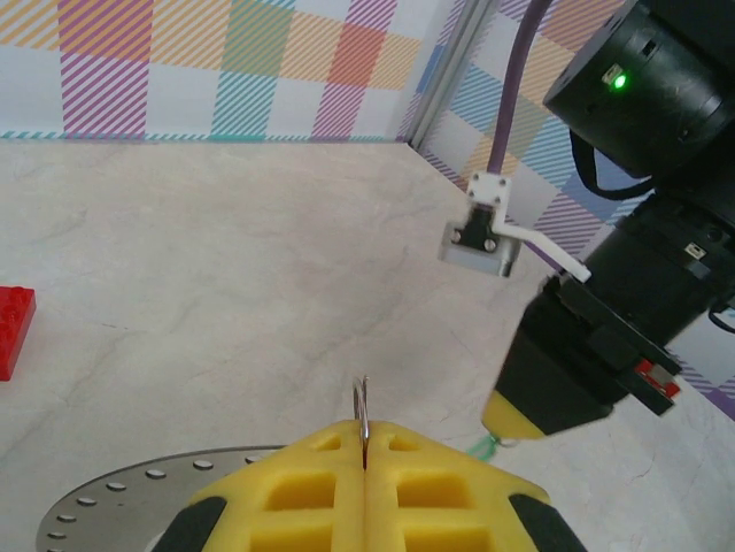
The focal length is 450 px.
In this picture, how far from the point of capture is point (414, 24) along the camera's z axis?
28.38 inches

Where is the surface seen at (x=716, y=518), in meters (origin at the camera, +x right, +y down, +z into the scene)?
(0.332, 0.225, 0.419)

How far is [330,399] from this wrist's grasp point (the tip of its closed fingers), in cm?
27.4

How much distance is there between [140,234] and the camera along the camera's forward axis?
41.6 cm

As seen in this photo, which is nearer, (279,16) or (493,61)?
(279,16)

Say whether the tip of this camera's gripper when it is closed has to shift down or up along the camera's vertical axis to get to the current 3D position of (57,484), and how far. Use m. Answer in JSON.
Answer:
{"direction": "down", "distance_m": 0.080}

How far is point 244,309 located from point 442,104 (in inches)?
24.84

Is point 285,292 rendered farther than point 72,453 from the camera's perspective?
Yes

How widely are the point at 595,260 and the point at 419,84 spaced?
0.690 meters

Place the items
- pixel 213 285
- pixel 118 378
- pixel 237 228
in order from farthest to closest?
pixel 237 228 → pixel 213 285 → pixel 118 378

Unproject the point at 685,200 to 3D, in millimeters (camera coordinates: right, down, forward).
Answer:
(148, -35, 204)

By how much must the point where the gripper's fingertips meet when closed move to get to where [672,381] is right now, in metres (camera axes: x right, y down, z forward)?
(0.132, 0.009, 0.098)

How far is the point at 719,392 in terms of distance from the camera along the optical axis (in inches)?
24.71

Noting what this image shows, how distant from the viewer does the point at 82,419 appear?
0.915 feet

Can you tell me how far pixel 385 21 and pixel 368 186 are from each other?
0.261m

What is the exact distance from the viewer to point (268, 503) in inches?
2.70

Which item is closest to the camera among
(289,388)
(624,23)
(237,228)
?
(624,23)

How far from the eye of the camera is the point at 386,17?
0.677m

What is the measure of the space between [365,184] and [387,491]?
0.614m

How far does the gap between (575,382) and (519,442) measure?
20.7cm

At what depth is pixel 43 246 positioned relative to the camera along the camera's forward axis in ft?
1.196

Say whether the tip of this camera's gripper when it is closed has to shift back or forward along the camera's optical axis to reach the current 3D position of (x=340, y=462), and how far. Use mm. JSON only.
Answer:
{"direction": "back", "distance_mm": 19}

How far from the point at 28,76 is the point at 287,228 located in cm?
29.7

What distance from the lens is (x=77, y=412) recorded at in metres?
0.281

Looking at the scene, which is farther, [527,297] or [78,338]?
[527,297]

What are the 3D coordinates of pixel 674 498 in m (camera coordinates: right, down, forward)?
(0.294, 0.207, 0.418)

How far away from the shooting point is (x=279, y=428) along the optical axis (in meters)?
0.324
